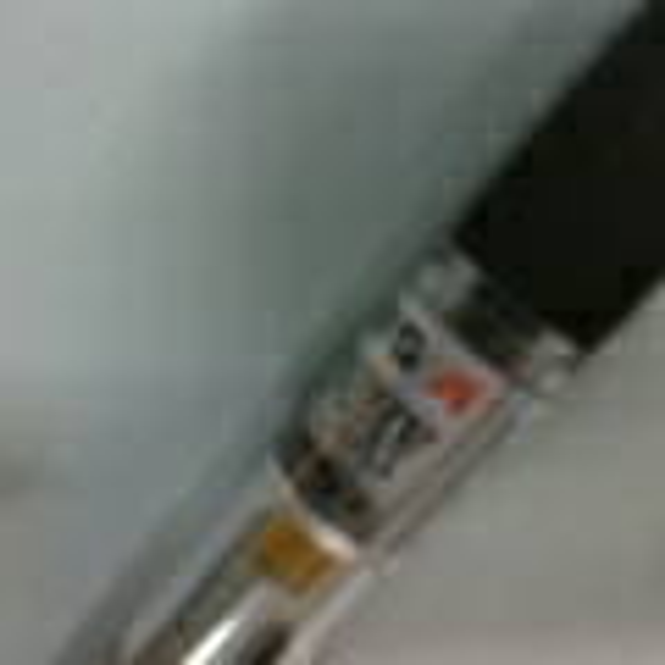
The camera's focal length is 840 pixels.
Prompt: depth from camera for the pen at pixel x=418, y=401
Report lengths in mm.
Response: 50 millimeters.

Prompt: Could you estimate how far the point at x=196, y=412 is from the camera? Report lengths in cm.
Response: 6.2 centimeters.

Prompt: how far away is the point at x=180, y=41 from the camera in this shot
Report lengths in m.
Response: 0.053 meters.

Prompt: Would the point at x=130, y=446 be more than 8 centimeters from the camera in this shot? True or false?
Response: False.

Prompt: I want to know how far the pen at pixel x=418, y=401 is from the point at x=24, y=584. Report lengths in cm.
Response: 3.8 centimeters.

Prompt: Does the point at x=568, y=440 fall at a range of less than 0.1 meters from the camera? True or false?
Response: True.

